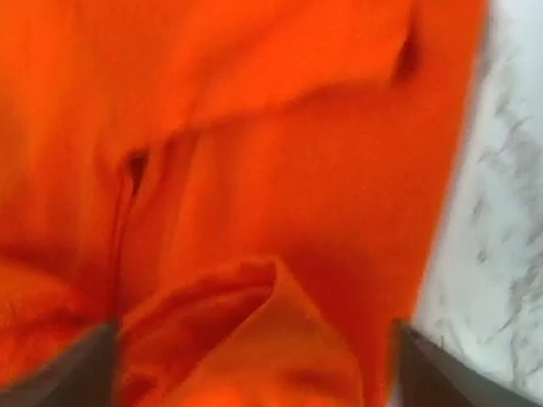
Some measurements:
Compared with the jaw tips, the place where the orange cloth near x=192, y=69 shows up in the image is higher.
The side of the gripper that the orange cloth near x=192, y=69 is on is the left.
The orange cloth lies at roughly 7.0 inches from the camera.
